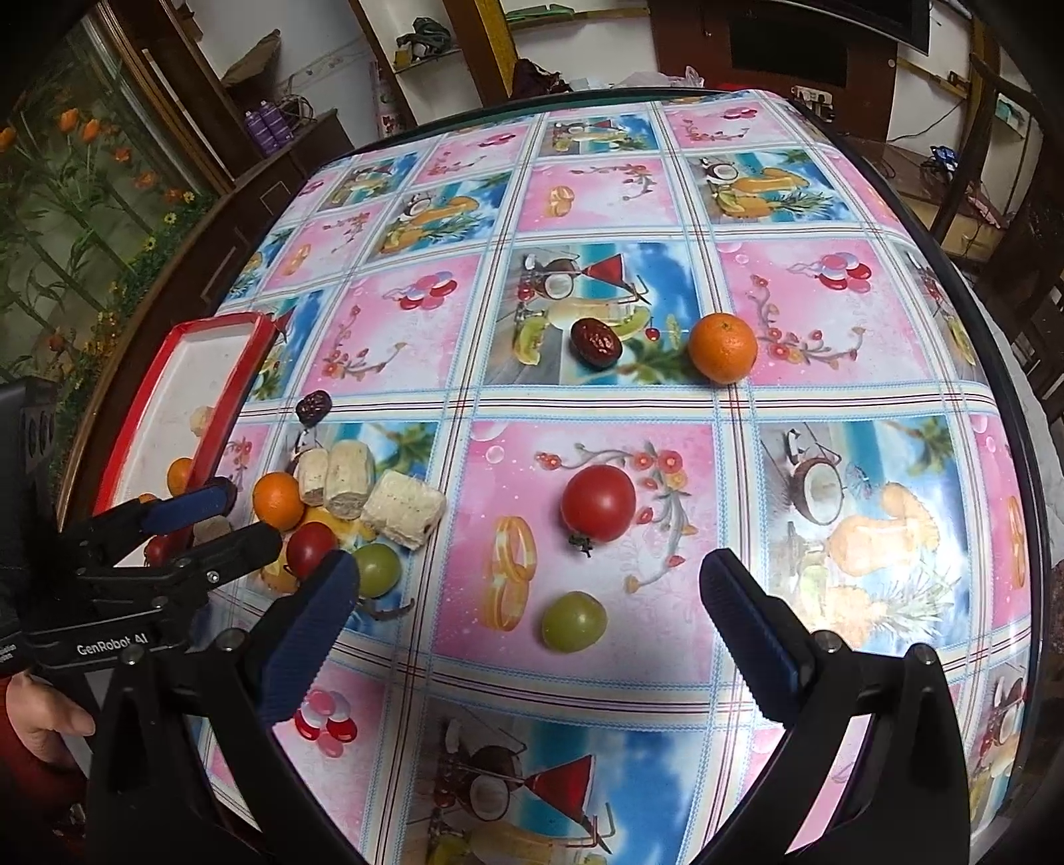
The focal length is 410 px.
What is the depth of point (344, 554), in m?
0.096
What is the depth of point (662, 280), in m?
0.232
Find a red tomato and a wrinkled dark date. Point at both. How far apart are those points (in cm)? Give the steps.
Red tomato: pixel (599, 503), depth ≈ 15.7 cm
Wrinkled dark date: pixel (596, 343), depth ≈ 20.3 cm
Offset in the image plane ≈ 7.4 cm
Depth offset = 20.3 - 15.7 = 4.6 cm
Distance = √(offset in the image plane² + depth offset²) = √(7.4² + 4.6²) = 8.7 cm
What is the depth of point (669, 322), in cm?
21.7
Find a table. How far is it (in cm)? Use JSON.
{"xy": [832, 466], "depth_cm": 15.6}
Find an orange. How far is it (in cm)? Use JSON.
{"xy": [722, 348], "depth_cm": 17.3}
